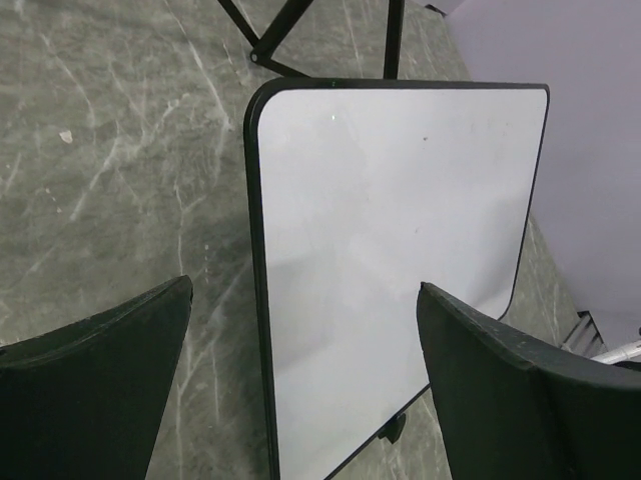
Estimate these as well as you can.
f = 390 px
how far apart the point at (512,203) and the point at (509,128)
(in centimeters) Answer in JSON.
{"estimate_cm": 9.7}

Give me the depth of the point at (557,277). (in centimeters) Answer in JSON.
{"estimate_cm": 76.7}

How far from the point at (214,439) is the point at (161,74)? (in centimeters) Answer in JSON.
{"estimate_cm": 32.3}

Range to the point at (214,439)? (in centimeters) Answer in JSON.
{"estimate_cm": 29.3}

